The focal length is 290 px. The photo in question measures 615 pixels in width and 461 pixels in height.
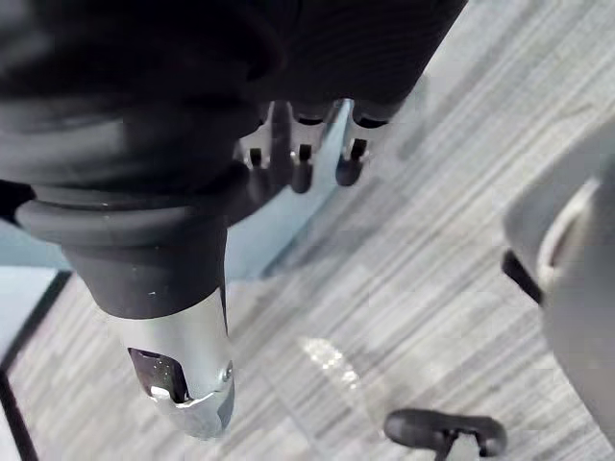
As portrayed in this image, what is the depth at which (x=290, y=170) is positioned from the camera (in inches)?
7.20

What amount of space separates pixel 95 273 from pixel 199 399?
0.046m

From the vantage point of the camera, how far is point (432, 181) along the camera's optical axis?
1.877 ft

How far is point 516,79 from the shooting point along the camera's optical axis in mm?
530

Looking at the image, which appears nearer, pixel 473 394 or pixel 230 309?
pixel 473 394

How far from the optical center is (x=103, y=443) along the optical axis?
91.9 centimetres

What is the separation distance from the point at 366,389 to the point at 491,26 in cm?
75.8

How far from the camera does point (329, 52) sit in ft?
0.223

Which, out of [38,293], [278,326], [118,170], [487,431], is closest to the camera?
[118,170]

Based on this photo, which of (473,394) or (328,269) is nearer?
(473,394)

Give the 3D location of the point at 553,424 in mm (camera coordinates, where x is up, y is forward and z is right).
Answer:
(-290, 448, 404)

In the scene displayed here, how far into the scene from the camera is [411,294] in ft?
1.850

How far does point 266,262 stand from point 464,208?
1.282 ft

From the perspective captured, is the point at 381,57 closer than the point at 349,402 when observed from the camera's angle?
Yes

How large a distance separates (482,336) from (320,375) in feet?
1.060

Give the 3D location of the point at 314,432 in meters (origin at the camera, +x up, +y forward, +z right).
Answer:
(-0.404, 0.611, 0.034)

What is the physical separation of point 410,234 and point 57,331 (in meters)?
1.333

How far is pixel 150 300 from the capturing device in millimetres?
66

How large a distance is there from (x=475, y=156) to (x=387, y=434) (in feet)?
1.810

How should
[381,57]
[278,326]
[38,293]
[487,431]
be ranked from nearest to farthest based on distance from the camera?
[381,57]
[487,431]
[278,326]
[38,293]

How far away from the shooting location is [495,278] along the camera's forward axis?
507 mm

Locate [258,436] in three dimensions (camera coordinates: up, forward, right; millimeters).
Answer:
(-454, 672, -94)

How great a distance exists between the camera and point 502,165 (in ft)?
1.716
